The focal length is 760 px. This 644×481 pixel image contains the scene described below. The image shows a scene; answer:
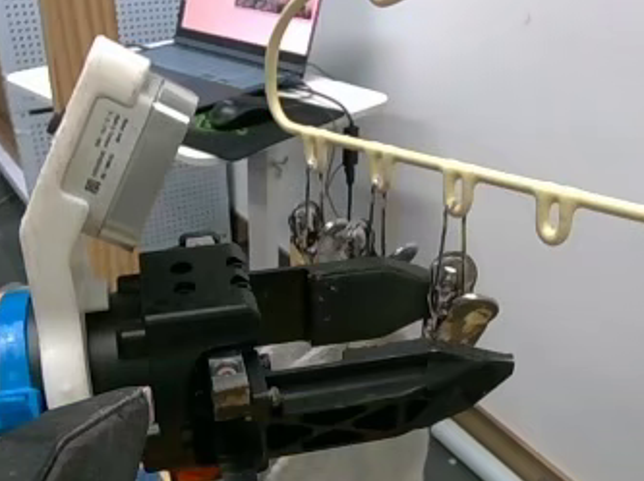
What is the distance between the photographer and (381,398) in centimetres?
18.3

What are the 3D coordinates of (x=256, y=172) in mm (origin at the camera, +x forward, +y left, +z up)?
(1193, 100, 102)

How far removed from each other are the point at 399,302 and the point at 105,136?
0.307 feet

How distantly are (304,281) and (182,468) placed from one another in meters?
0.061

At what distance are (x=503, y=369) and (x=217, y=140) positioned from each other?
904 mm

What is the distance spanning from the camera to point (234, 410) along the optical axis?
17.1 cm

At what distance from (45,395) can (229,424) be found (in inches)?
1.73

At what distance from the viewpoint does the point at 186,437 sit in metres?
0.186

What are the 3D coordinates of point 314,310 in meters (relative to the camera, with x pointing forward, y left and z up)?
(0.212, 0.002, -0.020)

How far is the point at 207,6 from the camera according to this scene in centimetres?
145.8

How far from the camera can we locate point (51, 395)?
6.90 inches

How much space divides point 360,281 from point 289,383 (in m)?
0.041

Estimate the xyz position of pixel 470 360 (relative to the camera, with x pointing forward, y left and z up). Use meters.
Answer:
(0.193, -0.038, -0.031)

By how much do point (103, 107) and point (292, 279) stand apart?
71 mm

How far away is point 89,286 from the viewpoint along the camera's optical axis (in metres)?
0.184

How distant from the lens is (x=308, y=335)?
0.216 m

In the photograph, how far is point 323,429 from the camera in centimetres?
18.5

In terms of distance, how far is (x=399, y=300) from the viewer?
0.714ft
